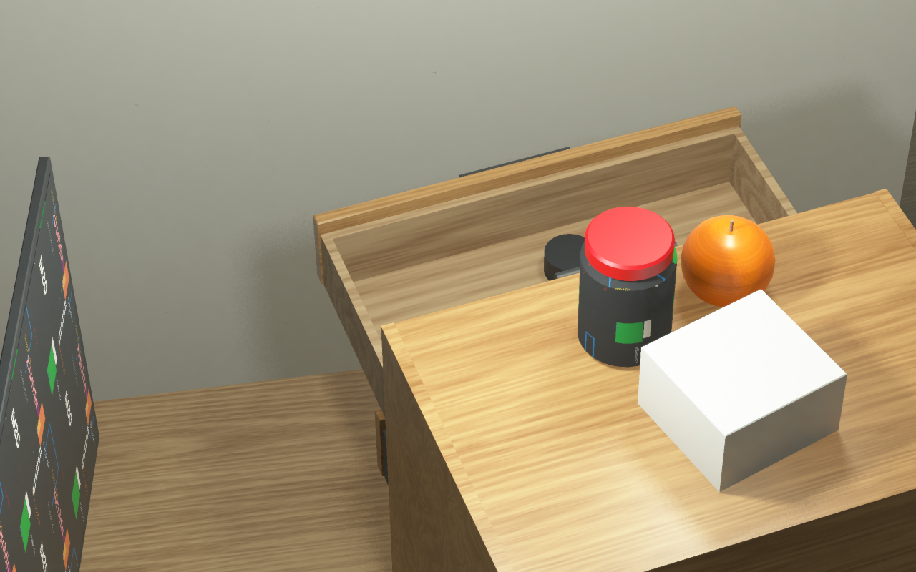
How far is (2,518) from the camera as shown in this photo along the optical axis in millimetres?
1612

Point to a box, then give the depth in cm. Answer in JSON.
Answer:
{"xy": [741, 389], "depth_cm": 165.8}

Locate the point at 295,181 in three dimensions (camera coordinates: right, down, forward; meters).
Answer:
(-0.165, -0.106, 2.460)

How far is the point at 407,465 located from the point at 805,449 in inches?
12.15

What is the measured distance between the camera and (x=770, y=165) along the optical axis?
254.8 centimetres

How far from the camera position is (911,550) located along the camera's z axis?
1.726 meters

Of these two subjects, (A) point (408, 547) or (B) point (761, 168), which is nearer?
(A) point (408, 547)

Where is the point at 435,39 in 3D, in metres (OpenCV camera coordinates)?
(-0.022, -0.240, 2.355)

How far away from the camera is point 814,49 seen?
2441 mm

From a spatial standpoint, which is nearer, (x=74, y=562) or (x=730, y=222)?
(x=730, y=222)

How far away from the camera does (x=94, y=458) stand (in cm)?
198.7

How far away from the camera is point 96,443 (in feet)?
6.568

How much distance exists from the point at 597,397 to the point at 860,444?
0.188m

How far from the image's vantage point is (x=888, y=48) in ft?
8.055

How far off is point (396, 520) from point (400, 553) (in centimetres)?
3.6

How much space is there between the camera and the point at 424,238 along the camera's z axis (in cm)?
204.5

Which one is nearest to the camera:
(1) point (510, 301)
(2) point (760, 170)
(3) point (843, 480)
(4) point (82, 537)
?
(3) point (843, 480)

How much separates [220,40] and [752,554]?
889 millimetres
